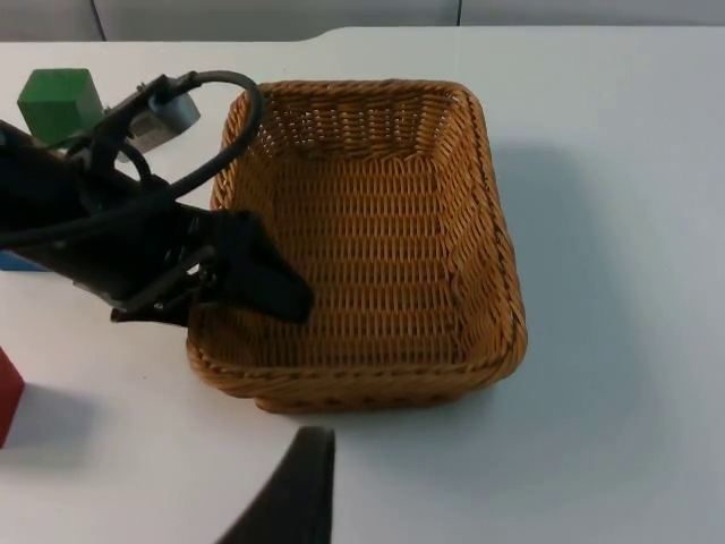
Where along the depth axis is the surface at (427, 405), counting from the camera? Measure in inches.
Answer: About 17.5 inches.
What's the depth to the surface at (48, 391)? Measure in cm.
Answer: About 45.9 centimeters.
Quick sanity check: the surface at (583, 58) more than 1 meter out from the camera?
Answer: No.
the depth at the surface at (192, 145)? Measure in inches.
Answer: About 24.8 inches.
